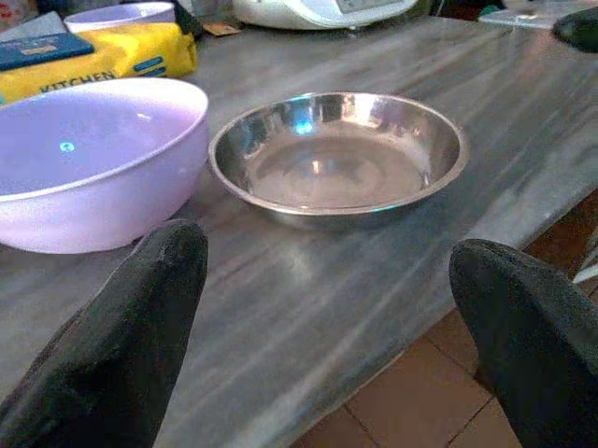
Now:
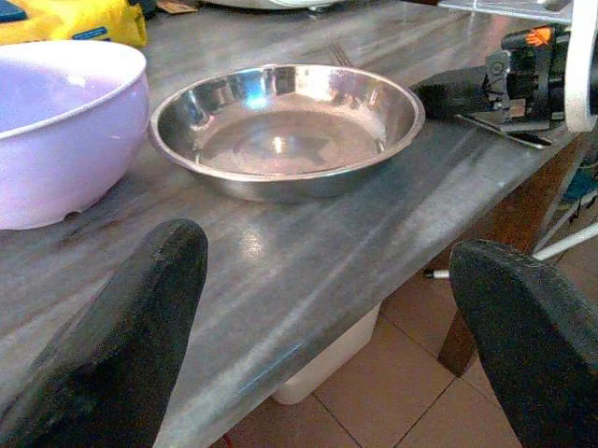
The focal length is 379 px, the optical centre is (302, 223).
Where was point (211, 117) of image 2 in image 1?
[261, 144]
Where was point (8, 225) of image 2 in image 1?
[88, 250]
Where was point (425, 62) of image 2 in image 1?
[467, 83]
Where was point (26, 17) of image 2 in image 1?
[94, 50]
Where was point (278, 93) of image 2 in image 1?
[325, 120]
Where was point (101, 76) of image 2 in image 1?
[164, 110]
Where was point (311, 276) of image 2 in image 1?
[360, 305]
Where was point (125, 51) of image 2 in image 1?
[189, 91]
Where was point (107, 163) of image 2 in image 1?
[174, 195]
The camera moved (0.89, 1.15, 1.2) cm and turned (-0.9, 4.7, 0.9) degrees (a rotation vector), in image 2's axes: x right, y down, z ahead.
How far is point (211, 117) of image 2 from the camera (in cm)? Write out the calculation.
In image 1: (261, 144)
Lens distortion: small
Corrected for the turn = (261, 144) rotated by (0.9, -4.7, -0.9) degrees = (228, 138)
Disparity in y = 138 - 117 = 21 px
Pixels from centre = 138 - 223 = -85 px
Depth = (focal length * move down - pixels from centre * move ahead) / disparity = (379 * 1.15 - (-85) * 1.2) / 21 = (435.85 - (-102)) / 21 = 537.85 / 21 = 25.6 cm
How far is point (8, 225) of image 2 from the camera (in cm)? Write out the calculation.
In image 1: (88, 250)
Lens distortion: small
Corrected for the turn = (88, 250) rotated by (0.9, -4.7, -0.9) degrees = (46, 249)
Disparity in x = 46 - 8 = 38 px
Pixels from centre = 46 - 302 = -256 px
Depth = (focal length * move right - pixels from centre * move ahead) / disparity = (379 * 0.89 - (-256) * 1.2) / 38 = (337.31 - (-307.2)) / 38 = 644.51 / 38 = 17.0 cm
